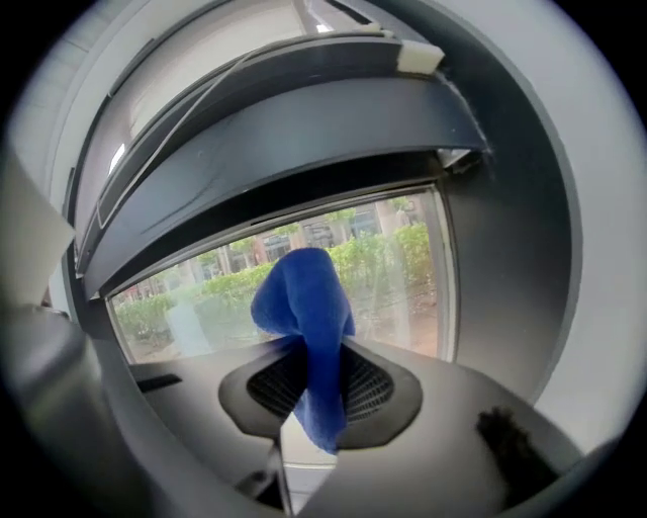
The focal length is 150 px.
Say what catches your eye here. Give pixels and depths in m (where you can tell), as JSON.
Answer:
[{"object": "blue cloth", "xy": [308, 325], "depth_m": 0.091}, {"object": "dark-framed window glass", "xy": [389, 268]}]

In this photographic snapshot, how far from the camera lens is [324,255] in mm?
109

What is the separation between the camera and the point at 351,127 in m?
0.07

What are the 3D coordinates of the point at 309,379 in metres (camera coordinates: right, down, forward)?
(-0.010, 0.079, 0.085)

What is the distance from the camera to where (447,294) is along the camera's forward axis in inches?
5.97

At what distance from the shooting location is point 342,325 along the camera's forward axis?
3.58 inches

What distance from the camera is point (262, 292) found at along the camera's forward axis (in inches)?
4.47

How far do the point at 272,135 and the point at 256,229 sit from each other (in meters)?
0.09

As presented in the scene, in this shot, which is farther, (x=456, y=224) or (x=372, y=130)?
(x=456, y=224)

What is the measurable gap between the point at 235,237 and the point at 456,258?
23.7 centimetres

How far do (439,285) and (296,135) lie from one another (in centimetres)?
20.7

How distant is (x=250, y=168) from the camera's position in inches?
2.80

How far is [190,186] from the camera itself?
74 mm

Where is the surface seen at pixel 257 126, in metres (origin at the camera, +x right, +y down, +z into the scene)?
(-0.040, -0.078, 0.068)

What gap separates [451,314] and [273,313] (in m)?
0.20

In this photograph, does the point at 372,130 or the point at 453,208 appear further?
the point at 453,208

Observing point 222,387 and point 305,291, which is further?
point 305,291

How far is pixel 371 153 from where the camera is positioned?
0.07 meters
